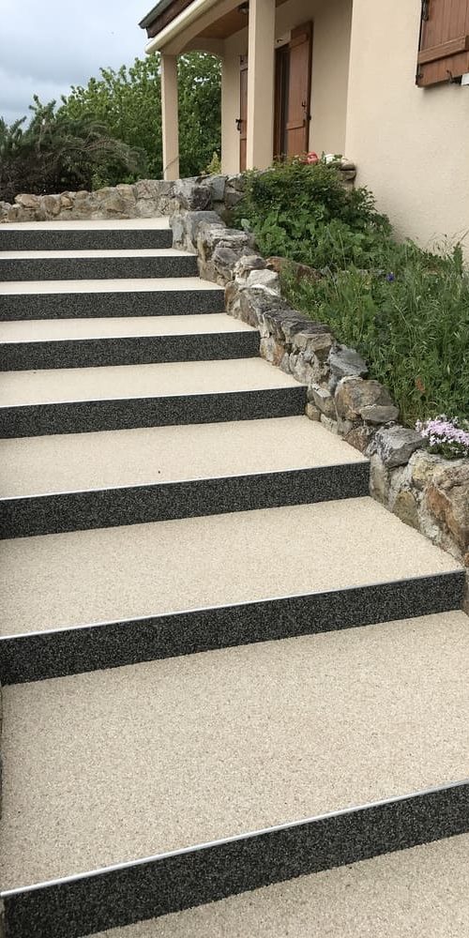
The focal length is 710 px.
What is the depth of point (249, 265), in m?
4.467
